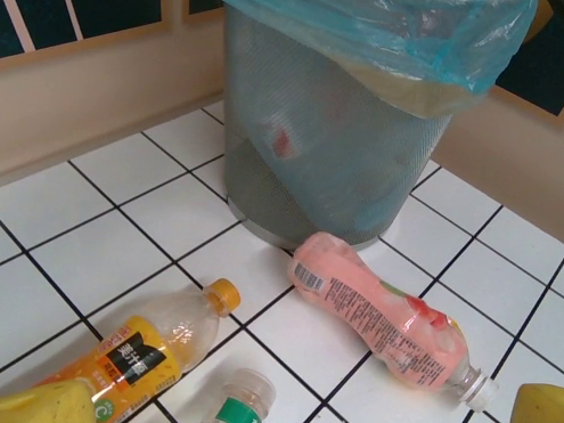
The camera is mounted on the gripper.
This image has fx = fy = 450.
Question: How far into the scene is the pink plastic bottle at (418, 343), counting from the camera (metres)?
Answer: 0.369 m.

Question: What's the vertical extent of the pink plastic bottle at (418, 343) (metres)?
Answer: 0.068 m.

